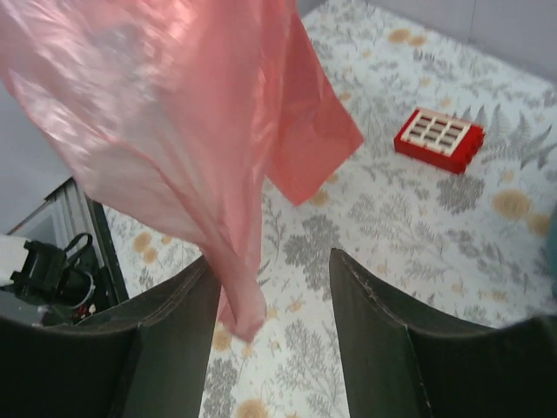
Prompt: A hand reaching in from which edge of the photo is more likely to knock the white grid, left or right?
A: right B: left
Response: A

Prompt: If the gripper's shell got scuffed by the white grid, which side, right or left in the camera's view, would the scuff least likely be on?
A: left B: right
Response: A

